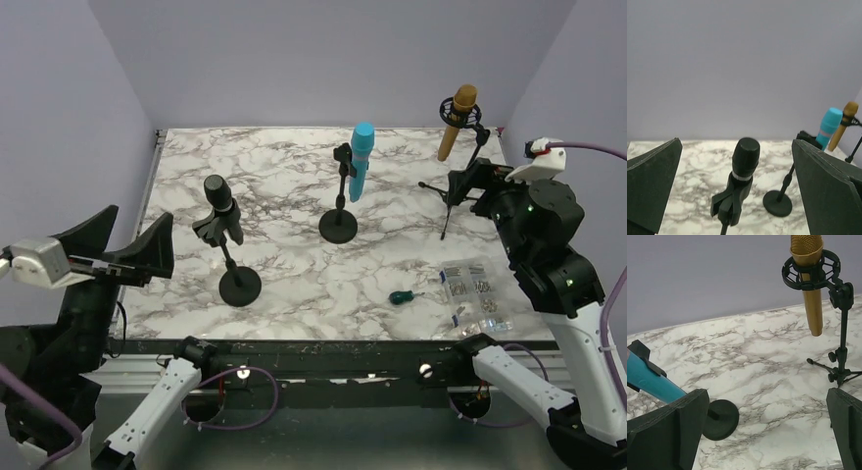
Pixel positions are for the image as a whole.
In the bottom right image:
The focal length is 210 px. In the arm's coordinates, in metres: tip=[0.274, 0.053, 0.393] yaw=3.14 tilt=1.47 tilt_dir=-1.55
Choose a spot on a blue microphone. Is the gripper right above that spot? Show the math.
Blue microphone: at (634, 372)
Spot straight below the gripper: (811, 469)
Offset right in the picture ~ -0.189 m
Offset up in the picture ~ 0.076 m
Picture right, in the arm's axes = (cos(yaw), sin(yaw)) = (cos(3.14), sin(3.14)) = (-1.000, 0.002)
Picture up, in the arm's axes = (-sin(yaw), cos(yaw)) = (-0.002, -1.000)
Move = offset right * picture right + offset up * picture up = -0.189 * (-1.000, 0.002) + 0.076 * (-0.002, -1.000) = (0.189, -0.076) m
Target = tip + move = (0.274, 0.053) + (0.189, -0.076) = (0.463, -0.023) m
Length of the move = sqrt(0.189**2 + (-0.076)**2) = 0.204 m
Lined up (within 0.02 m)? 0.204 >= 0.02, so no
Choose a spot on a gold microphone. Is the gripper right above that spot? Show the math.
Gold microphone: at (814, 309)
Spot straight below the gripper: (811, 469)
Offset right in the picture ~ 0.050 m
Offset up in the picture ~ 0.245 m
Picture right, in the arm's axes = (cos(yaw), sin(yaw)) = (cos(3.14), sin(3.14)) = (-1.000, 0.002)
Picture up, in the arm's axes = (-sin(yaw), cos(yaw)) = (-0.002, -1.000)
Move = offset right * picture right + offset up * picture up = 0.050 * (-1.000, 0.002) + 0.245 * (-0.002, -1.000) = (-0.050, -0.245) m
Target = tip + move = (0.274, 0.053) + (-0.050, -0.245) = (0.224, -0.192) m
Length of the move = sqrt((-0.050)**2 + (-0.245)**2) = 0.250 m
Lined up (within 0.02 m)? 0.250 >= 0.02, so no
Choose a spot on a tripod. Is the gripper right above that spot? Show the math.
Tripod: at (843, 364)
Spot straight below the gripper: (811, 469)
Offset right in the picture ~ 0.096 m
Offset up in the picture ~ 0.181 m
Picture right, in the arm's axes = (cos(yaw), sin(yaw)) = (cos(3.14), sin(3.14)) = (-1.000, 0.002)
Picture up, in the arm's axes = (-sin(yaw), cos(yaw)) = (-0.002, -1.000)
Move = offset right * picture right + offset up * picture up = 0.096 * (-1.000, 0.002) + 0.181 * (-0.002, -1.000) = (-0.096, -0.181) m
Target = tip + move = (0.274, 0.053) + (-0.096, -0.181) = (0.178, -0.128) m
Length of the move = sqrt((-0.096)**2 + (-0.181)**2) = 0.205 m
Lined up (within 0.02 m)? 0.205 >= 0.02, so no
